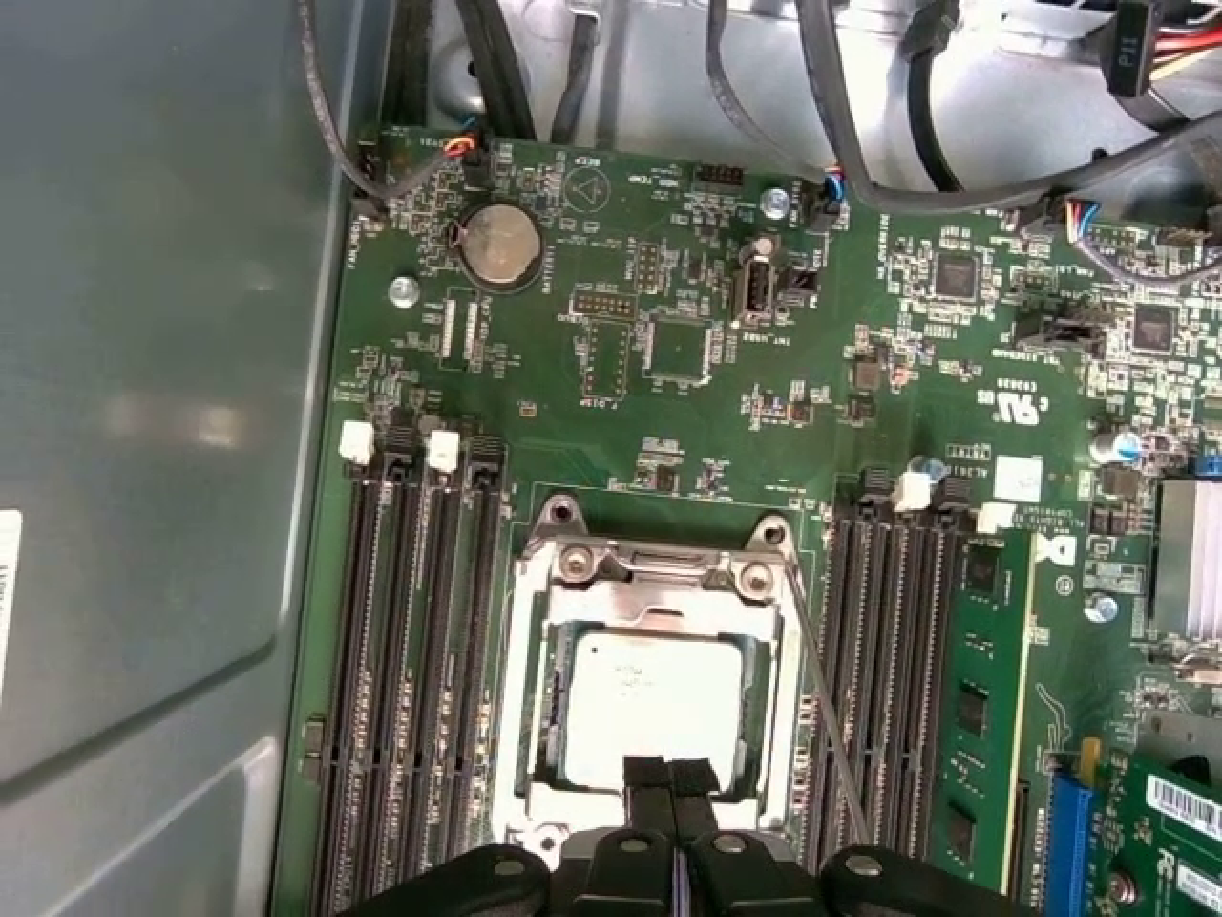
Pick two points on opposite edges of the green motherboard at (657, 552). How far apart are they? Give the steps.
True span ≈ 22.6 cm
Edges: (315, 519), (1153, 600)
Span in the image = √((1153 − 315)² + (600 − 519)²) = 842 px
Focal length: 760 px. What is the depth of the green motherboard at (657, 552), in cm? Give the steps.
Depth = focal length × true span ÷ span in the image = 760 × 22.6 ÷ 842 = 20.4 cm
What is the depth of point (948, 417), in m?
0.204
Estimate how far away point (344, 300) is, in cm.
19.4
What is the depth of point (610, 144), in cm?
21.6
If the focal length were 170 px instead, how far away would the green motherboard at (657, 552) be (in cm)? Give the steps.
Depth = focal length × true span ÷ span in the image = 170 × 22.6 ÷ 842 = 4.6 cm
